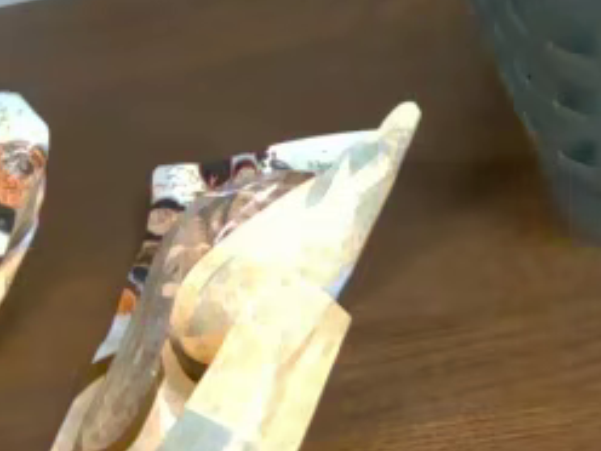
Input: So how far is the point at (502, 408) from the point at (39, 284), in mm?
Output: 215mm
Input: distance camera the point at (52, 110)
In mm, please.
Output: 480mm
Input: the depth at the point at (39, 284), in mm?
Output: 360mm
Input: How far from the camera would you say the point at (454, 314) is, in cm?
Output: 29.2cm
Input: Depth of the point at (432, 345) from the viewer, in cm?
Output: 28.3cm
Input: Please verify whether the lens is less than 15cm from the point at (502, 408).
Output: no
